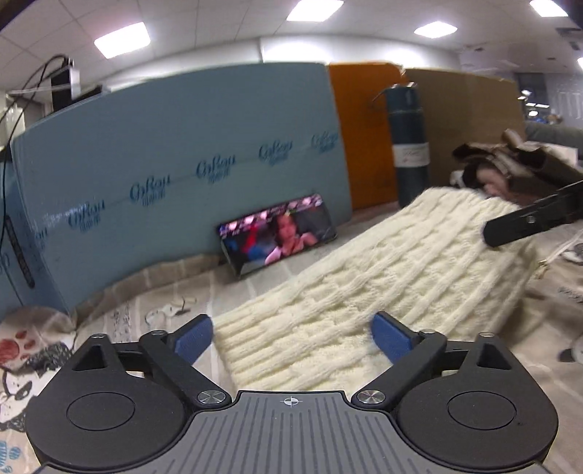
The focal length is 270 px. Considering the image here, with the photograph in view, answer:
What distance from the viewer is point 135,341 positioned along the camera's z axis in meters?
0.227

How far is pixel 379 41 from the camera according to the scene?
3.331m

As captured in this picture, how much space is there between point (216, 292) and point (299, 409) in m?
0.254

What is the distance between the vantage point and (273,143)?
343mm

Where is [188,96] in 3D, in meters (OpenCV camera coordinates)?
(-0.124, -0.186, 0.271)

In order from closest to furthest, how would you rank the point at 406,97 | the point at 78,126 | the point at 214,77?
1. the point at 78,126
2. the point at 214,77
3. the point at 406,97

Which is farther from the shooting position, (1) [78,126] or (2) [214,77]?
(2) [214,77]

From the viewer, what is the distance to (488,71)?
11.378 ft

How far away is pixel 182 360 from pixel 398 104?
453 mm

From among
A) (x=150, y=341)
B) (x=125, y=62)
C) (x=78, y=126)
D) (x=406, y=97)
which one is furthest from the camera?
(x=125, y=62)

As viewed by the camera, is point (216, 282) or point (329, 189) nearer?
point (216, 282)

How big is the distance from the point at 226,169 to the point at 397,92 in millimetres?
298

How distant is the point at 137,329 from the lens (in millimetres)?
239

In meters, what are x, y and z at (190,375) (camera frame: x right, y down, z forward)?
(-0.030, 0.036, 0.070)

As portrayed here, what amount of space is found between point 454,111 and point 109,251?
67.8 centimetres

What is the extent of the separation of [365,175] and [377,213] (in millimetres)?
78

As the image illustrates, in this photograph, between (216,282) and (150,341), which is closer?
(150,341)

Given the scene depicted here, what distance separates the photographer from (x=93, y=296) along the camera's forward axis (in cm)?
26.9

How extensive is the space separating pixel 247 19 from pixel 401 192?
11.216ft

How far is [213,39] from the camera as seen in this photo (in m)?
2.739

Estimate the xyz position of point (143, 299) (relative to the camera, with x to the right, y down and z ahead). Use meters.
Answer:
(-0.171, 0.055, 0.278)

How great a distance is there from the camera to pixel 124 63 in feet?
8.083

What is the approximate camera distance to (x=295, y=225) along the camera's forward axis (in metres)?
0.365
